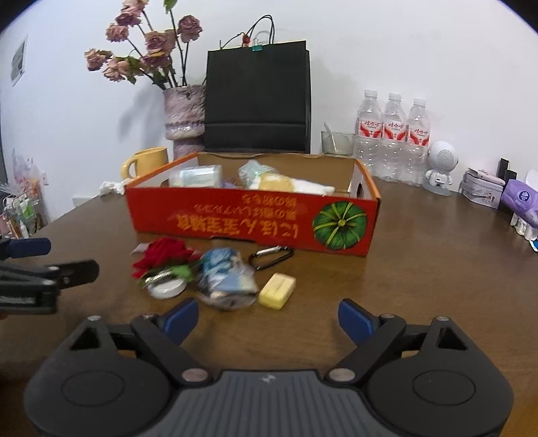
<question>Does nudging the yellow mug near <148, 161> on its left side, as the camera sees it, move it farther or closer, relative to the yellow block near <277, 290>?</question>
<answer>closer</answer>
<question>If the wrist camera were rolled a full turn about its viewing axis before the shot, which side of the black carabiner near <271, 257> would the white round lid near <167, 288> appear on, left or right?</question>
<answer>left</answer>
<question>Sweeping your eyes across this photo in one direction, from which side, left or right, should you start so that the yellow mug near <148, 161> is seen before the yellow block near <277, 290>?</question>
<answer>left</answer>
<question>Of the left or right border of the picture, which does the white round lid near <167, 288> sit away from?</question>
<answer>right</answer>
